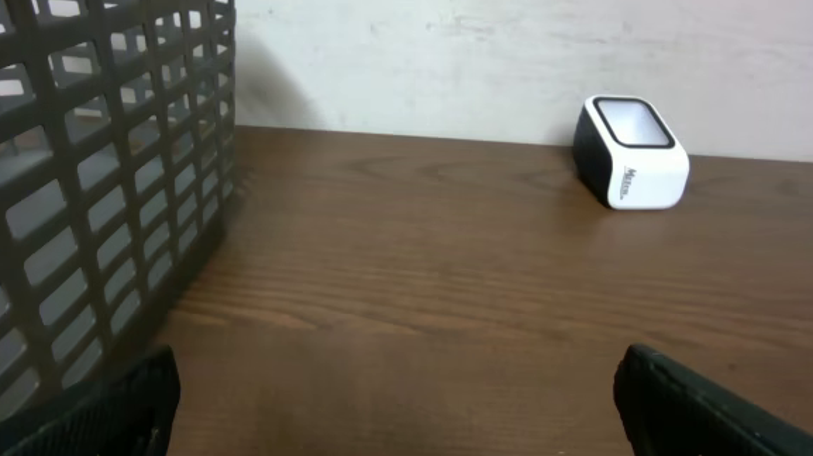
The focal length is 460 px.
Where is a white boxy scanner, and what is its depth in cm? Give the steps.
Position in the image: (633, 165)
Edges: (572, 152), (686, 152)
Size in the image = 686 − 572 = 114 px
True size ≈ 12.0 cm
Distance from the camera = focal length × true size / size in the image = 460 × 12.0 / 114 = 48.4 cm
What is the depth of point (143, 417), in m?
0.083
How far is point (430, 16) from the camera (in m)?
0.537
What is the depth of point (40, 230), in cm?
17.6
